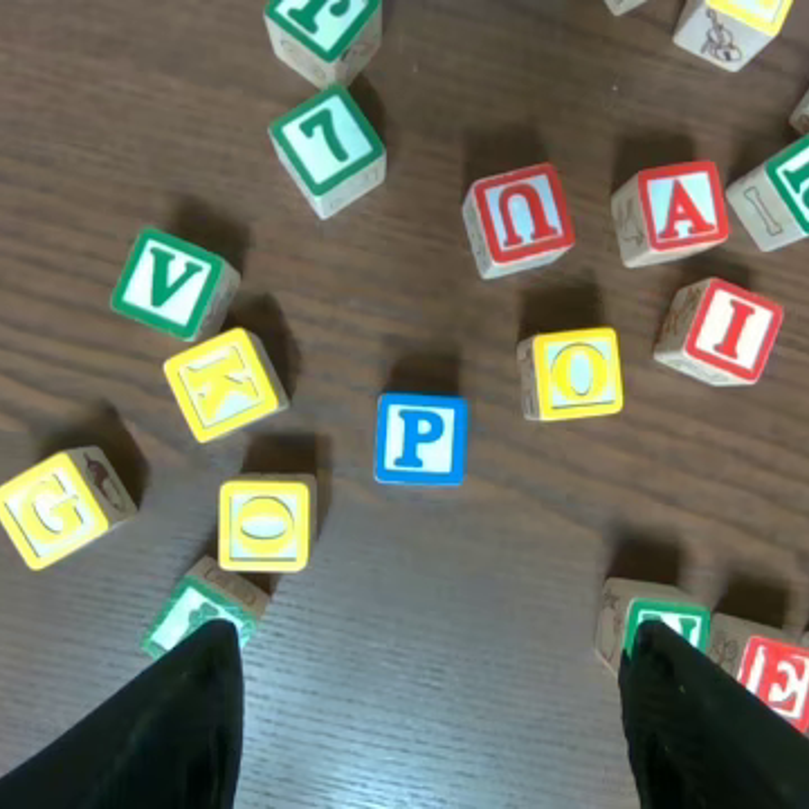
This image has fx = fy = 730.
<question>If only the right half of the picture were blacked out, would the yellow cube near 66,502 be mostly blacked out too? Format: JSON</question>
<answer>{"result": "no"}</answer>
<question>When pixel columns are numbered from the left, which object has the smaller column index, the yellow cube near 66,502 or the yellow-topped end cube near 266,504? Format: JSON</question>
<answer>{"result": "the yellow cube"}</answer>
<question>From the camera's view, to which side is the gripper displaced from the yellow-topped end cube near 266,504, left or right? Format: JSON</question>
<answer>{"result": "right"}</answer>
